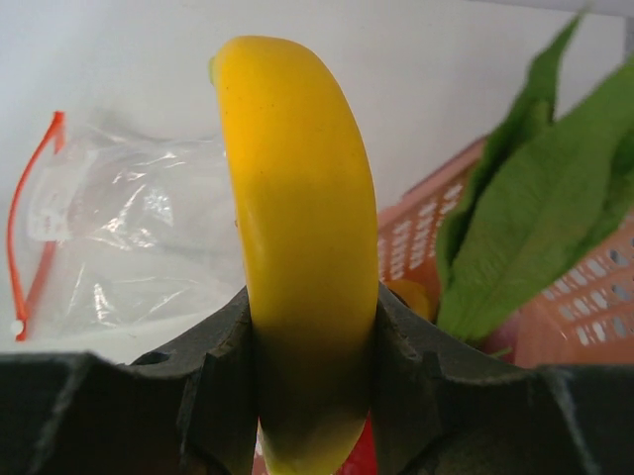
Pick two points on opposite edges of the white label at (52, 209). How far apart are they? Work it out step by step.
Physical size: about 8.9 cm
Endpoints: (43, 240), (68, 162)
Apparent size = sqrt((68 - 43)^2 + (240 - 162)^2) = 82 px
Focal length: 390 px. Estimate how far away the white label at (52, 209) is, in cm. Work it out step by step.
Depth = focal length * physical size / apparent size = 390 * 8.9 / 82 = 42.3 cm
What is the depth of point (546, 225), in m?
0.23
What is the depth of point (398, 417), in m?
0.08
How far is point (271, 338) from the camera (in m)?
0.09
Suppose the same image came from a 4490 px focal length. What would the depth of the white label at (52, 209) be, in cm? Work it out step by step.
Depth = focal length * physical size / apparent size = 4490 * 8.9 / 82 = 487.3 cm
